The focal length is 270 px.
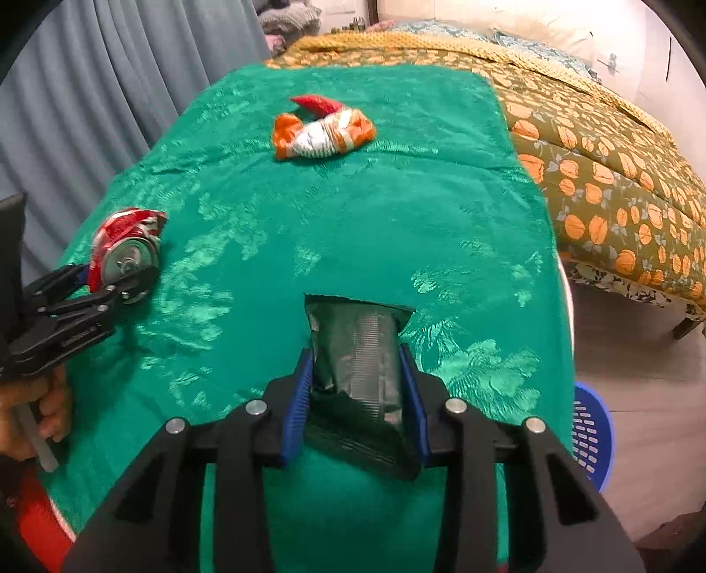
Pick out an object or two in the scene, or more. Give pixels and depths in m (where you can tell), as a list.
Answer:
- orange-and-white wrapper [324,132]: 0.237 m
- blue basket [592,437]
- dark green wrapper [359,352]: 0.102 m

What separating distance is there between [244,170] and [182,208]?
82mm

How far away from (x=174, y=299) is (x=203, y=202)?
11.9cm

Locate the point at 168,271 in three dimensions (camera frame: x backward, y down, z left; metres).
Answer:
(-0.194, -0.017, 0.157)

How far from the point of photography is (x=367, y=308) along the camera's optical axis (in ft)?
0.392

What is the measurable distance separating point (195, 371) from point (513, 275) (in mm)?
214

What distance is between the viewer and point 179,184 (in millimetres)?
275

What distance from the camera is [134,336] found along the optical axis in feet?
0.526

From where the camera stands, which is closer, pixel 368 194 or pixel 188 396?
pixel 188 396

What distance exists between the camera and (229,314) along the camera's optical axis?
164 mm

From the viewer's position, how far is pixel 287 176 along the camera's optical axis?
246mm

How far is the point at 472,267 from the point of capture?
0.542 feet

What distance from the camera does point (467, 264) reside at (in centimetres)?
16.7

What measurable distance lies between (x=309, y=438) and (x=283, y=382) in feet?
0.117

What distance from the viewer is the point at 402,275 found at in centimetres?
16.8

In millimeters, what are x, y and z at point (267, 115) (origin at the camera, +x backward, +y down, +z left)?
(-354, -281, 136)

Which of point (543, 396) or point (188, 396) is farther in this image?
point (188, 396)
